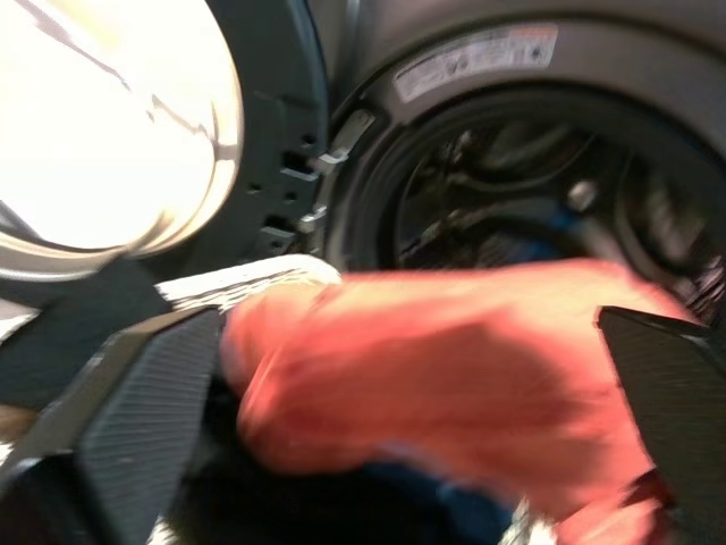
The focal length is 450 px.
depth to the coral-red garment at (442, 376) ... 141 mm.
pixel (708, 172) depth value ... 275 mm.
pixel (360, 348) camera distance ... 146 mm.
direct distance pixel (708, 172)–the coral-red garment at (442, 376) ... 251 mm.
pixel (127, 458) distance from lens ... 70 mm.
